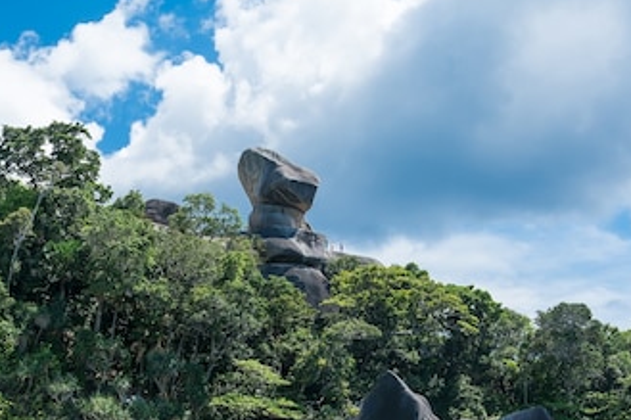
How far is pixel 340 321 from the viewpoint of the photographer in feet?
128

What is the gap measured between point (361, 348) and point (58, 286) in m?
15.2

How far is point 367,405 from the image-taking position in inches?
1353

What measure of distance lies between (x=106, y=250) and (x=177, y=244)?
358 cm

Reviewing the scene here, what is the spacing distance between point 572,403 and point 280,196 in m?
23.2

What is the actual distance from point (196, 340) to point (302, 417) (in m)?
7.25

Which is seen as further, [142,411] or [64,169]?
[64,169]

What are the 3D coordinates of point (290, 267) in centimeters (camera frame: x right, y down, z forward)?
(-152, 350, 5051)

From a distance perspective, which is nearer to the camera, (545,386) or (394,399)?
(394,399)

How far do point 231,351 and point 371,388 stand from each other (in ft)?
21.3

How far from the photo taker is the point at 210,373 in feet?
123

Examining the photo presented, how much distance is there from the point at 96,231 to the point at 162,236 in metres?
3.68

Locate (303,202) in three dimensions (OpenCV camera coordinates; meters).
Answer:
(-0.78, -0.47, 55.82)

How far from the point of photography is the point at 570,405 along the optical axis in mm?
40627

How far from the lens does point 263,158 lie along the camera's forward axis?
5588 cm

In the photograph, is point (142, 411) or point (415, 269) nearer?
point (142, 411)

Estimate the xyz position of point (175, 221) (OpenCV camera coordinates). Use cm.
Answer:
(-738, 62, 4393)

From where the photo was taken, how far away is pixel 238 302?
37694 mm

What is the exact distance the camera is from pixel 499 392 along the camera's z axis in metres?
42.9

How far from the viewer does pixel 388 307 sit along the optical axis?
131 ft

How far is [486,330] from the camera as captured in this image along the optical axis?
42.1 metres
